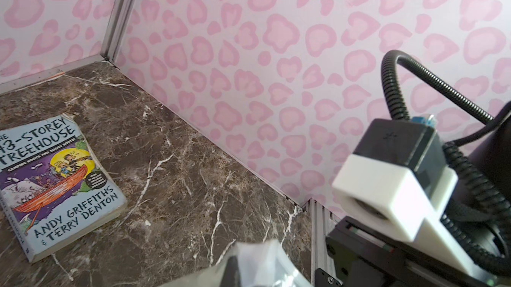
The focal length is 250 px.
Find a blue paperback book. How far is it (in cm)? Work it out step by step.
Location: (50, 184)
Opposite edges: (24, 125), (80, 236)
Apparent span = √((80 − 24)² + (236 − 125)²) = 124 px
Real span ≈ 20.0 cm
Depth = focal length × real span ÷ apparent span = 250 × 20.0 ÷ 124 = 40.3 cm
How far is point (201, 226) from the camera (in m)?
0.502
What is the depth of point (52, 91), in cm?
52.5
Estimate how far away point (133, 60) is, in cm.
74.8
